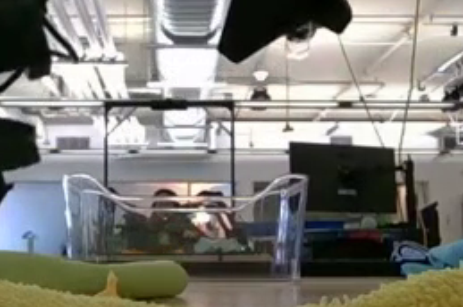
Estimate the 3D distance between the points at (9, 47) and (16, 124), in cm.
6.5
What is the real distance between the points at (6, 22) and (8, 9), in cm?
1.1
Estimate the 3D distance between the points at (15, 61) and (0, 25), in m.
0.029
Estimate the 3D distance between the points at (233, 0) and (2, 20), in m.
0.177
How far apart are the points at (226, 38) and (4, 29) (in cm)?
17.0
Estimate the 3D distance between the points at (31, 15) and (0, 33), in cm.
2.7
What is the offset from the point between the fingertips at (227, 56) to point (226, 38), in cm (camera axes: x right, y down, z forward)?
-0.2, -1.1, -1.2
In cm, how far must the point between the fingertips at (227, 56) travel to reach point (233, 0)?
4.4
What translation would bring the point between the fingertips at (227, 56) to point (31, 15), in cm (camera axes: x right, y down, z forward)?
-15.2, -2.5, -3.0
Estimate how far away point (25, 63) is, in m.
0.460
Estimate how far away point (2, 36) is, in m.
0.439
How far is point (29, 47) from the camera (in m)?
0.449
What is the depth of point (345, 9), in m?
0.501
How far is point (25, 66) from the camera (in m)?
0.465
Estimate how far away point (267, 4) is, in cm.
43.6
